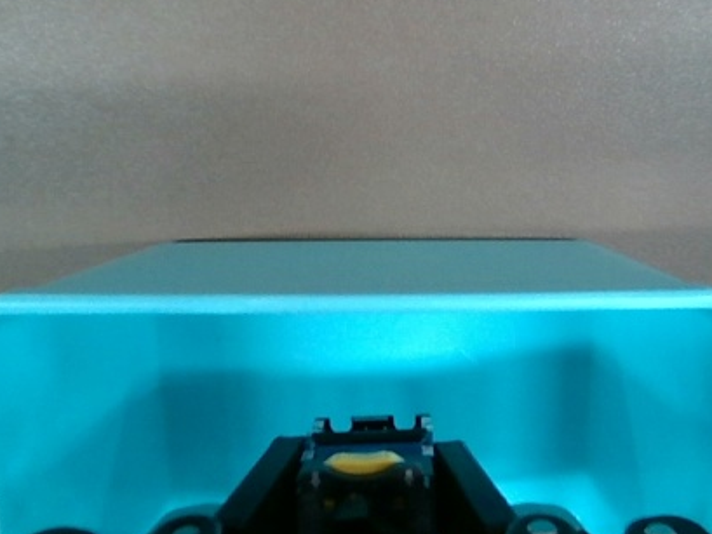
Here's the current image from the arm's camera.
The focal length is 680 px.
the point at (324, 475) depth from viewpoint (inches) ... 5.2
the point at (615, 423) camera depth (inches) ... 7.0
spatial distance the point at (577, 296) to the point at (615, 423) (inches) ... 2.8
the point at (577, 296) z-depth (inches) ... 4.9
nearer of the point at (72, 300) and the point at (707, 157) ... point at (72, 300)
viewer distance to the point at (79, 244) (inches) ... 7.6
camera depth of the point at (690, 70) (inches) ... 6.8
